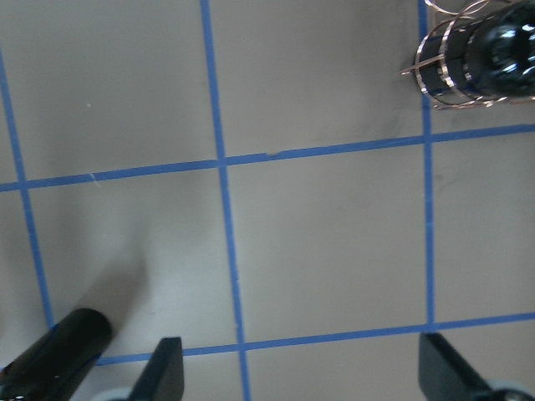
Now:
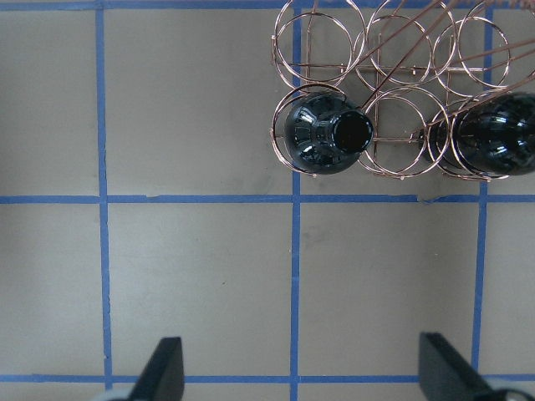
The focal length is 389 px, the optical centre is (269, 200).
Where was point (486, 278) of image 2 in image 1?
out of view
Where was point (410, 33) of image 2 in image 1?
out of view
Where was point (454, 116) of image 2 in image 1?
out of view
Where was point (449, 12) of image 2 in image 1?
out of view
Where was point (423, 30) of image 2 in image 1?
out of view
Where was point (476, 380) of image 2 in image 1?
on the gripper
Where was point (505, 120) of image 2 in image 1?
out of view
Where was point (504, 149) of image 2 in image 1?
out of view
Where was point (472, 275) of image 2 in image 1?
out of view
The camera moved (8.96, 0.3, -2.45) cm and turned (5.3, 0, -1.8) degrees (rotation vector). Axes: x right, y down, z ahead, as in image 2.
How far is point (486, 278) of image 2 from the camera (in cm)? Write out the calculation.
In image 1: out of view, so can't triangulate
Depth: about 49.9 cm
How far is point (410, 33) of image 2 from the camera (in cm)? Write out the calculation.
In image 1: out of view, so can't triangulate
Depth: about 47.3 cm
